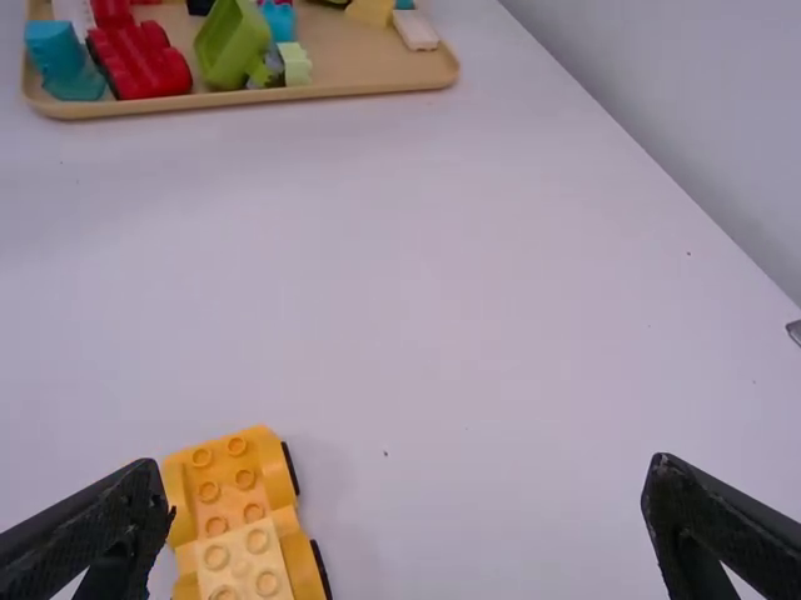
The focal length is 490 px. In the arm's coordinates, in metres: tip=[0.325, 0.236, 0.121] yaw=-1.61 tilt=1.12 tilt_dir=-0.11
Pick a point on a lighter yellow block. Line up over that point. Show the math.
Lighter yellow block: at (242, 566)
Where the gripper would land: (355, 597)
Error right in the picture ~ -0.046 m
Error up in the picture ~ 0.004 m
Picture right, in the arm's axes = (cos(yaw), sin(yaw)) = (cos(-1.61), sin(-1.61)) = (-0.039, -0.999)
Picture up, in the arm's axes = (-sin(yaw), cos(yaw)) = (0.999, -0.039)
Move = error right * picture right + error up * picture up = -0.046 * (-0.039, -0.999) + 0.004 * (0.999, -0.039) = (0.006, 0.046) m
Target = tip + move = (0.325, 0.236) + (0.006, 0.046) = (0.331, 0.282) m
Length of the move = sqrt(0.006**2 + 0.046**2) = 0.046 m
Lined up to begin with (within 0.02 m)? 0.046 >= 0.02, so no
